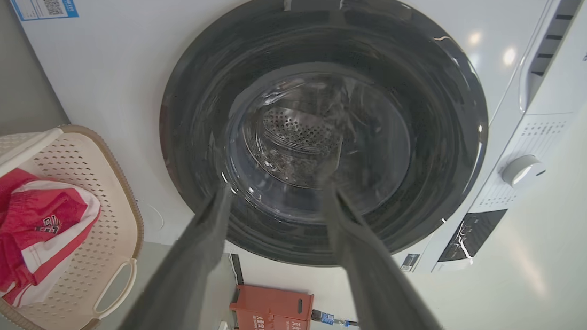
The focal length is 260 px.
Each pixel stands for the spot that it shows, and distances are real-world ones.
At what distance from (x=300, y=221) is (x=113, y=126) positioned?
16.43 inches

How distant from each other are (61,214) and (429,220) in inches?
26.24

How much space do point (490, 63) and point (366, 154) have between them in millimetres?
217

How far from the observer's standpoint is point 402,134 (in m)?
0.429

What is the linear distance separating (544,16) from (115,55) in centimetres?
56.9

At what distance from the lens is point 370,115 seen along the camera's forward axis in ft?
1.415

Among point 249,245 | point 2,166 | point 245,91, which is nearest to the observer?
point 2,166

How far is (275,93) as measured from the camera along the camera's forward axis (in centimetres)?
42.6

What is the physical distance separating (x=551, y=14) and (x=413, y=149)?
226 mm

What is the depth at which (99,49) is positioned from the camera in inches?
14.85

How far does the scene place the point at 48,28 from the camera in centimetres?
35.9

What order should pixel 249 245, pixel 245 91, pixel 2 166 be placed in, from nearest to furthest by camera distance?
pixel 2 166
pixel 245 91
pixel 249 245

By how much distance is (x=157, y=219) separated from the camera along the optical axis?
61.9 centimetres

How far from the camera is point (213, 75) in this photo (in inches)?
14.40

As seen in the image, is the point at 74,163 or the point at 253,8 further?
the point at 74,163

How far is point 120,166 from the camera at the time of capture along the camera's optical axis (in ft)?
1.725

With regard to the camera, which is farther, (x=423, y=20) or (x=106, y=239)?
(x=106, y=239)

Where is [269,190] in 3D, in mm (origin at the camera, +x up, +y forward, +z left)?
(-55, 559, 51)

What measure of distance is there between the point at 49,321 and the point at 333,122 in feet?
1.900

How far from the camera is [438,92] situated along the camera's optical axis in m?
0.354

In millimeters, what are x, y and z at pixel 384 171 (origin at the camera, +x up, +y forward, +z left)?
(-12, 478, -162)

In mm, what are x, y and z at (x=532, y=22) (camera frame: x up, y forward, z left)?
(169, 310, -283)

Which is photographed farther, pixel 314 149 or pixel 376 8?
pixel 314 149
